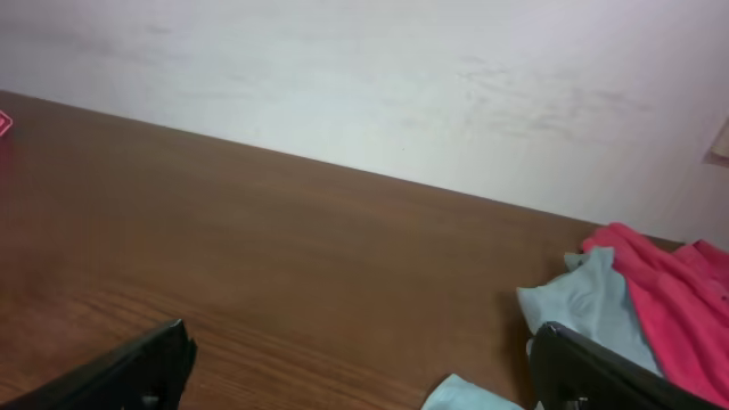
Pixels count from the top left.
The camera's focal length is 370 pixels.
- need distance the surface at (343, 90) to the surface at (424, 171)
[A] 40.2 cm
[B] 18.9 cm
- B
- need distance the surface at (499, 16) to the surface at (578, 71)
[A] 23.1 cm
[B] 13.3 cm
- B
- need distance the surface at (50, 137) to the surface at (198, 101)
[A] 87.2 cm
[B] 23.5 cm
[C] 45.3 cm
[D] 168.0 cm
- B
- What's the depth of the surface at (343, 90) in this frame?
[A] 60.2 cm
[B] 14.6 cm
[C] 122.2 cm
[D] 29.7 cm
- A
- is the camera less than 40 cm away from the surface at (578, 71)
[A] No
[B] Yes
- A
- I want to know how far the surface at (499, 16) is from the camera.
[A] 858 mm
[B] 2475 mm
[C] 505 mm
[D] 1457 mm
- C
